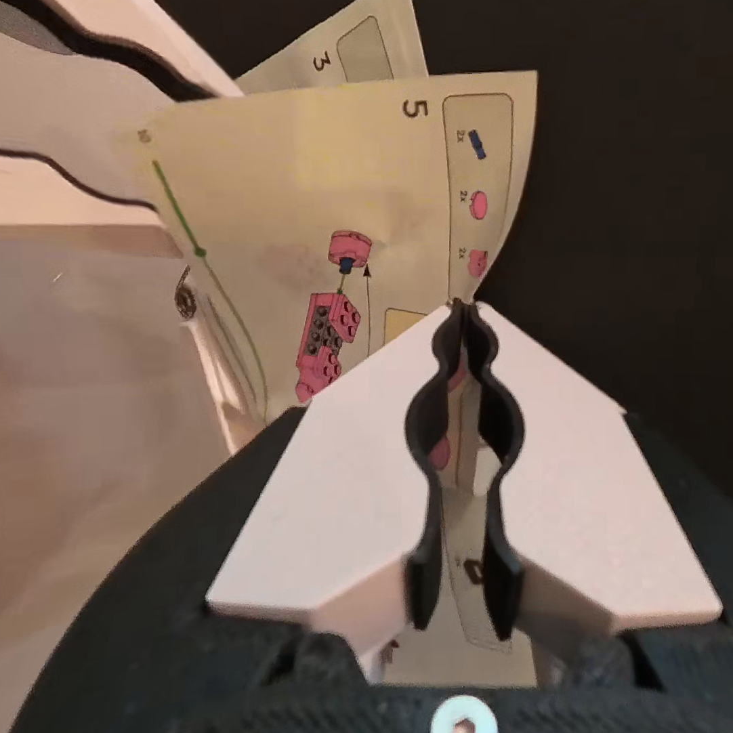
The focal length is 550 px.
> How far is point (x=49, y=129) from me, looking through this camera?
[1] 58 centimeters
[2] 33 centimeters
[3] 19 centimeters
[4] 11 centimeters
2
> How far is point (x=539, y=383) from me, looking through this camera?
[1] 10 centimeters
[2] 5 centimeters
1
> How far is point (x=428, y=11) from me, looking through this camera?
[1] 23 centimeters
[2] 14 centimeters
2
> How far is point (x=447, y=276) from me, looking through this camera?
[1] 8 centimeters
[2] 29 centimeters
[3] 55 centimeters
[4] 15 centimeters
4
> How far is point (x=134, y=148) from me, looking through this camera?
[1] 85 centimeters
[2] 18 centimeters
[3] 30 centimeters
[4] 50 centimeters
2
